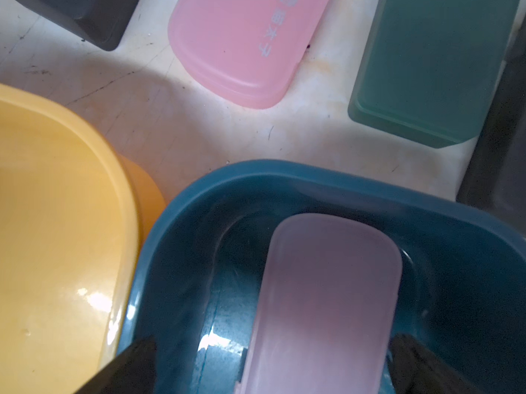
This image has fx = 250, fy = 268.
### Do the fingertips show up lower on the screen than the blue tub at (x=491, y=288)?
yes

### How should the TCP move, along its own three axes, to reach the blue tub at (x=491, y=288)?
right 4.0 inches, up 0.2 inches, forward 1.2 inches

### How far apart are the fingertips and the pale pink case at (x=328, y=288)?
2.0 inches

